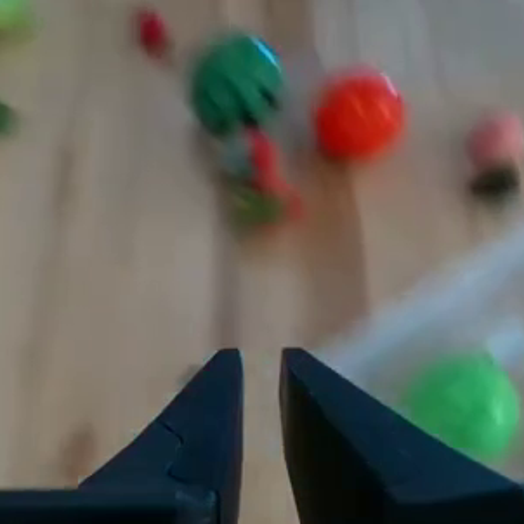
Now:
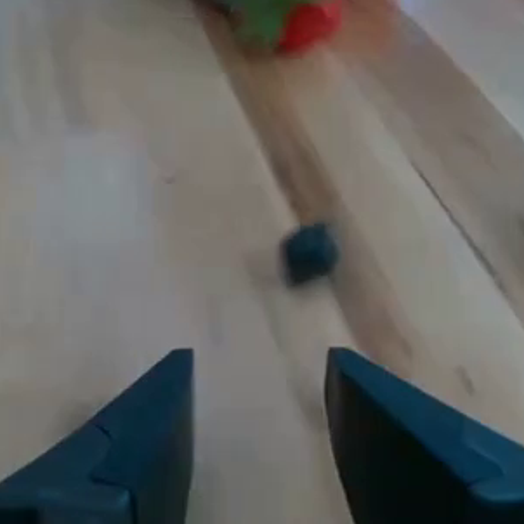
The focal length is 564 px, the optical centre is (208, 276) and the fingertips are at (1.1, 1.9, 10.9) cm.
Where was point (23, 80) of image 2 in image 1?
[98, 220]
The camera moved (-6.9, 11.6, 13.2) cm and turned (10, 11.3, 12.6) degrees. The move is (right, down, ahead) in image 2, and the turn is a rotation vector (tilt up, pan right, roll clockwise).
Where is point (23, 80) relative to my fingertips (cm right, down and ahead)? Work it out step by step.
Match in image 1: (98, 220)
Lens distortion: small
Without the rotation = (98, 220) rotated by (-10, -11.3, -12.6) degrees = (-23, 358)
Parallax in y = 358 − 80 = 278 px
Pixels from centre = 358 − 276 = 82 px
Depth = (focal length × move down − pixels from centre × move ahead) ÷ parallax = (564 × 11.6 − 82 × 13.2) ÷ 278 = (6542.4 − 1082.4) ÷ 278 = 5460 ÷ 278 = 19.6 cm
Right of the camera = (x − centre x) × depth ÷ focal length = (23 − 208) × 19.6 ÷ 564 = -6.4 cm
Down from the camera = (y − centre y) × depth ÷ focal length = (80 − 276) × 19.6 ÷ 564 = -6.8 cm
Offset = (right, down, depth) − fingertips = (-6.4, -6.8, 19.6) − (1.1, 1.9, 10.9) = (-7.5, -8.7, 8.7) cm
Would the fingertips close on that exact spot? no
